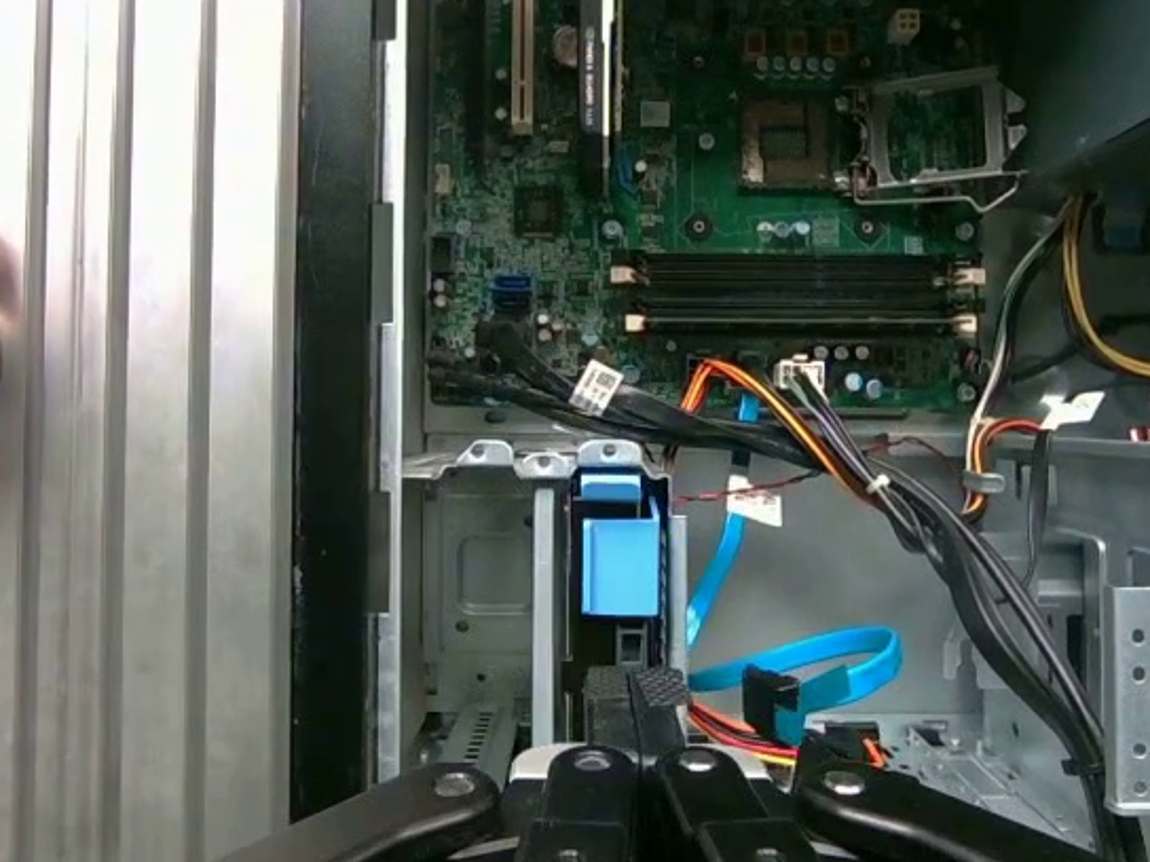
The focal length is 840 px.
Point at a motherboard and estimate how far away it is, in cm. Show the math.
Pixel: (724, 132)
Opposite edges: (431, 133), (1013, 142)
Size in pixels = √((1013 − 431)² + (142 − 133)²) = 582 px
Actual size ≈ 24.8 cm
Distance = focal length × actual size / size in pixels = 840 × 24.8 / 582 = 35.8 cm
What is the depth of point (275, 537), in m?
0.388
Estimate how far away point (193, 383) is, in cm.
39.1
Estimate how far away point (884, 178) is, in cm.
36.4
